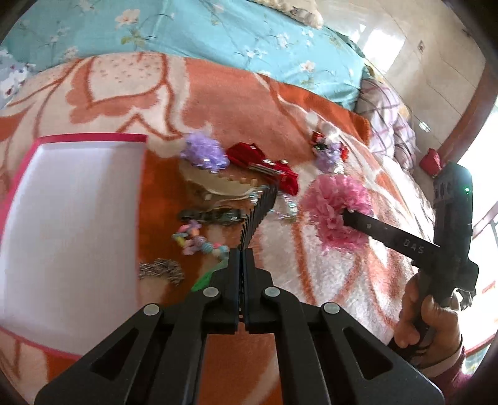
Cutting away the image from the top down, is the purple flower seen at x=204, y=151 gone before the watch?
yes
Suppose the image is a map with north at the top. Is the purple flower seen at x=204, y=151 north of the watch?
yes
